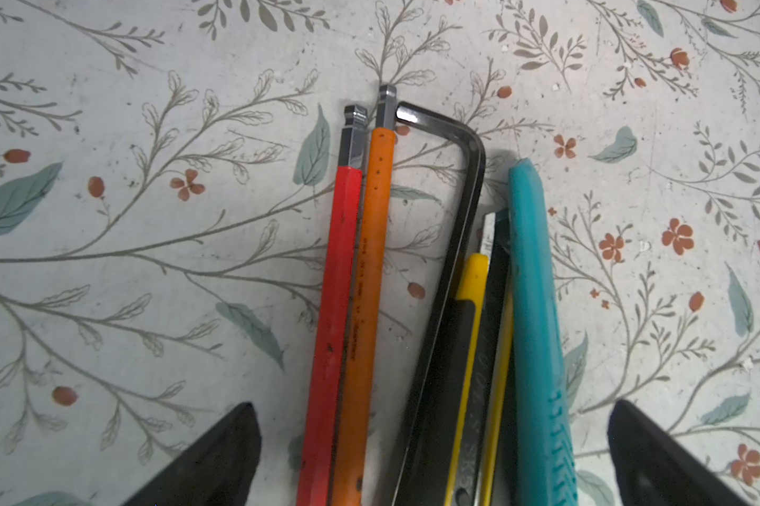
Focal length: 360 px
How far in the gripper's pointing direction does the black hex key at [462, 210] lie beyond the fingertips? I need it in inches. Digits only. 3.1
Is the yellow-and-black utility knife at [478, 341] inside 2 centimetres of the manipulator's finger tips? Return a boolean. False
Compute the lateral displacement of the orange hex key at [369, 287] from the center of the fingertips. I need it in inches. 0.9 left
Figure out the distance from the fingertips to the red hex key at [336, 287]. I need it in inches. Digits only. 2.5
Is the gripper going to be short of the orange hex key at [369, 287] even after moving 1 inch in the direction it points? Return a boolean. True
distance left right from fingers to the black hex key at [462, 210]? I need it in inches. 0.6 right
